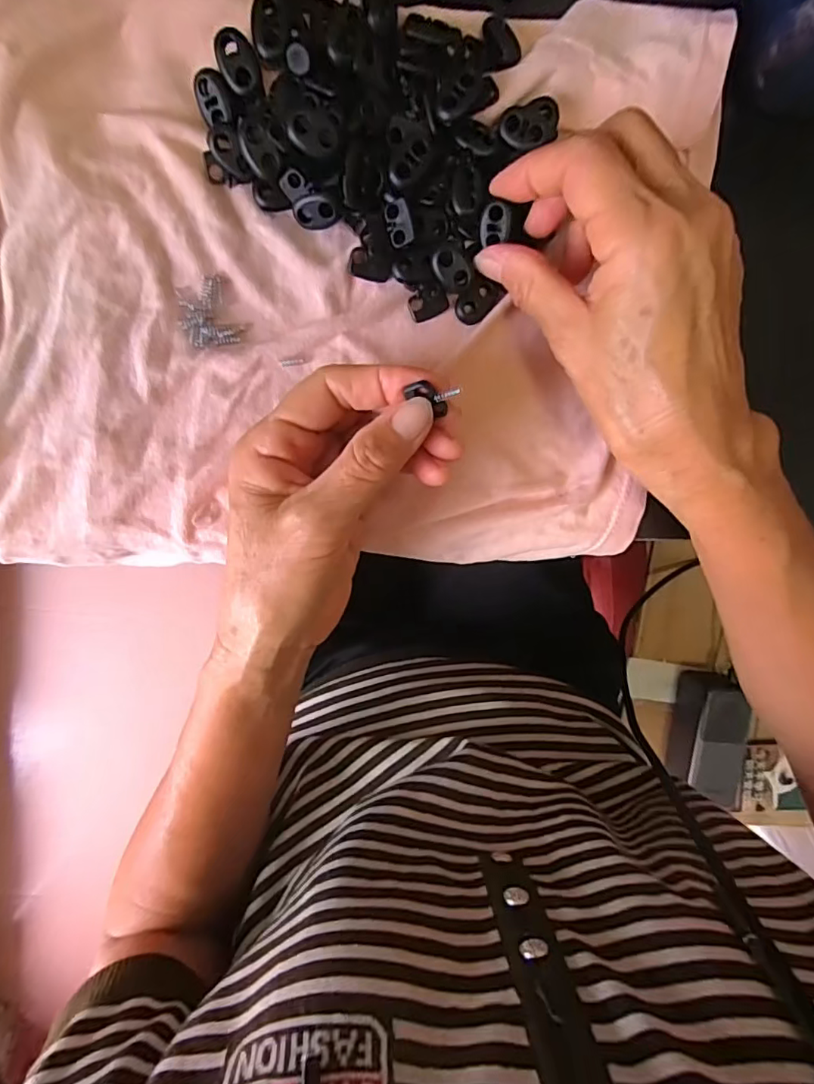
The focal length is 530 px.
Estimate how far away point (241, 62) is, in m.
0.21
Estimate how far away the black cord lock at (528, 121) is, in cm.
21.9
